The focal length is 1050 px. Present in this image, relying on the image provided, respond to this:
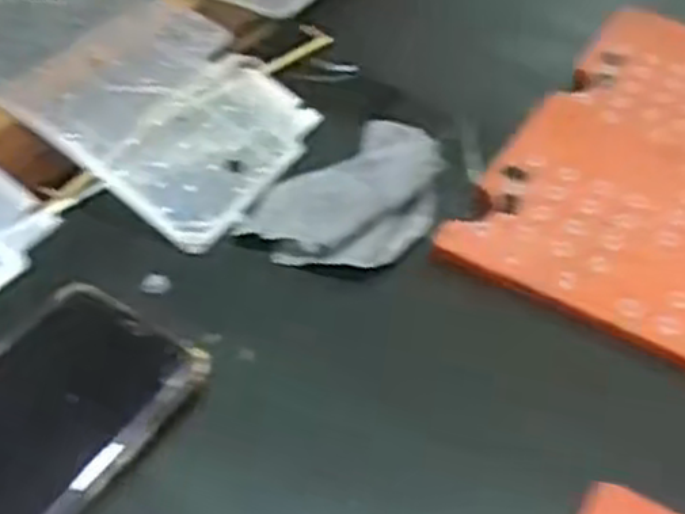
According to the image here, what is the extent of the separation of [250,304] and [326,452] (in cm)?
8.0

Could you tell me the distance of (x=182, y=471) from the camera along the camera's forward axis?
1.439 feet

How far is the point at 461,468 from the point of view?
0.547m

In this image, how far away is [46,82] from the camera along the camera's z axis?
0.511m

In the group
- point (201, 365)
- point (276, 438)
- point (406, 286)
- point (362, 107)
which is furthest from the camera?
point (362, 107)

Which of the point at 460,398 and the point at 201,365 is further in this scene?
the point at 460,398

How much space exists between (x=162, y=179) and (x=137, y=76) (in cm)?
6.0

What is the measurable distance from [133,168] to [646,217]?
0.258 m

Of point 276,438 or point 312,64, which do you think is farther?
point 312,64

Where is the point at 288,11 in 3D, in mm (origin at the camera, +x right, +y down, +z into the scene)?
(-30, -137, 584)

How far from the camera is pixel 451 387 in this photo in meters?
0.545

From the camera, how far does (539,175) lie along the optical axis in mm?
554

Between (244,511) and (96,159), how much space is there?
0.182m

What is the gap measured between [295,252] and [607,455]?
211 mm

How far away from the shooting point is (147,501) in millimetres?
425

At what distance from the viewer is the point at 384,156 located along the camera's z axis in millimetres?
541

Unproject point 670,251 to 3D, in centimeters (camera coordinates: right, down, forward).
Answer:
(15.9, -0.3, 51.9)

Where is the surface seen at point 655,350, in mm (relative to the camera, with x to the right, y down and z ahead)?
(140, 42, 480)

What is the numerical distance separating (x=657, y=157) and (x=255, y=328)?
0.246 meters

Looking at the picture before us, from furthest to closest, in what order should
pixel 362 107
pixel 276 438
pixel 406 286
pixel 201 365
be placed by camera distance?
pixel 362 107 > pixel 406 286 > pixel 276 438 > pixel 201 365

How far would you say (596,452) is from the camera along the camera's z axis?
577mm

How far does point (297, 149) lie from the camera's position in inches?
21.80

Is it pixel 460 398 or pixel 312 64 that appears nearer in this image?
pixel 460 398
